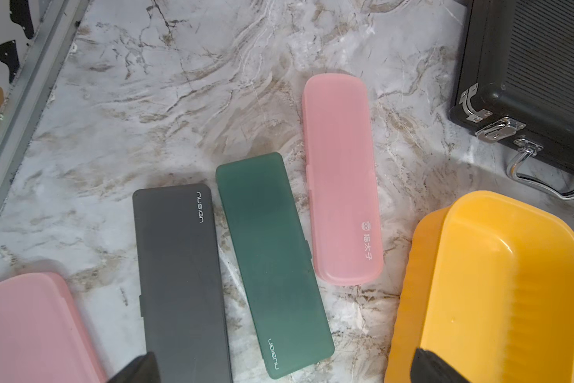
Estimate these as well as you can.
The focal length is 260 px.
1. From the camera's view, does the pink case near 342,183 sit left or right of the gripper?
Right.
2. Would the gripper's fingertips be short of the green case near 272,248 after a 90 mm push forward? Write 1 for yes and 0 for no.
1
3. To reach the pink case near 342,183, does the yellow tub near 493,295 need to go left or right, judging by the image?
Left.
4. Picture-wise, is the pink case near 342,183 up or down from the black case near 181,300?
Up.
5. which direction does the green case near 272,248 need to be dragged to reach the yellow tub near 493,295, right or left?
Right.
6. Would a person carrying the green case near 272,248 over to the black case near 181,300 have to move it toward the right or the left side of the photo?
Left.
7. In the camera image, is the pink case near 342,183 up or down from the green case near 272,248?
Up.
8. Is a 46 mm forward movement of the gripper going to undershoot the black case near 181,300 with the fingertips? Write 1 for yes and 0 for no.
1
